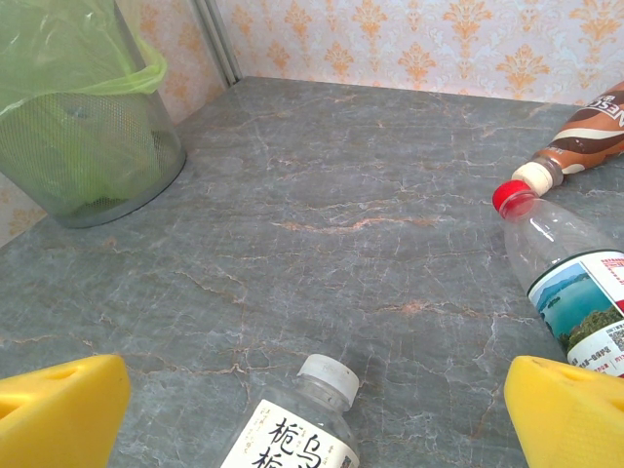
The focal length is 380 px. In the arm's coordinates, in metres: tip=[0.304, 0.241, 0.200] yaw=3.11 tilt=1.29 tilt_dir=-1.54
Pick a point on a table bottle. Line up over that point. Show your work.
Table bottle: at (306, 429)
Spot straight below the gripper: below the image
Error right in the image ≈ -0.039 m
Error up in the image ≈ 0.038 m
Image right, in the arm's axes = (cos(yaw), sin(yaw)) = (cos(3.11), sin(3.11)) = (-1.000, 0.032)
Image up, in the arm's axes = (-sin(yaw), cos(yaw)) = (-0.032, -1.000)
Move = error right × image right + error up × image up = -0.039 × (-1.000, 0.032) + 0.038 × (-0.032, -1.000) = (0.038, -0.039) m
Target = tip + move = (0.304, 0.241) + (0.038, -0.039) = (0.342, 0.202) m
Length of the move = √(0.038² + (-0.039)²) = 0.054 m
Lined up before moving (within 0.02 m)? 0.054 ≥ 0.02, so no
